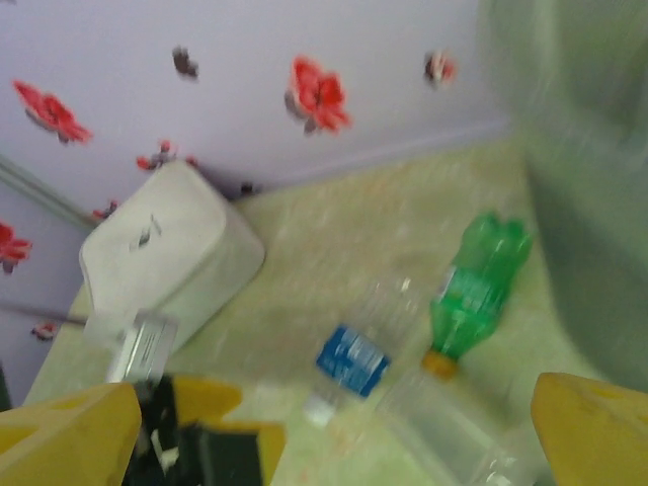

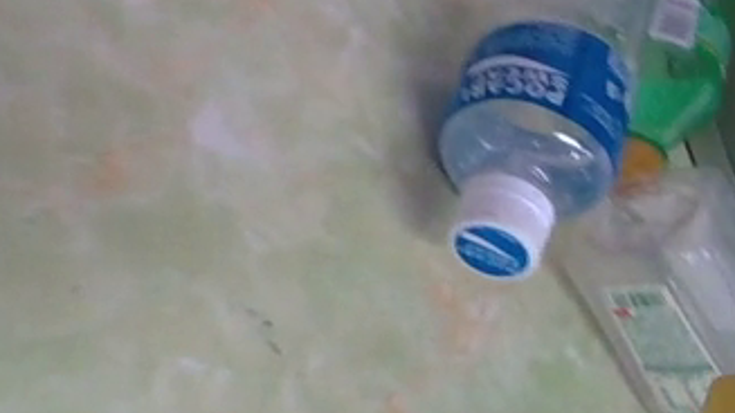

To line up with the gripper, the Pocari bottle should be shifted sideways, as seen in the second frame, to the left.
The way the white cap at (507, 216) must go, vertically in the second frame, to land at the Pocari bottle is up.
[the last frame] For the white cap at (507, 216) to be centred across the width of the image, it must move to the left.
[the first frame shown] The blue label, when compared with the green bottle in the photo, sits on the left.
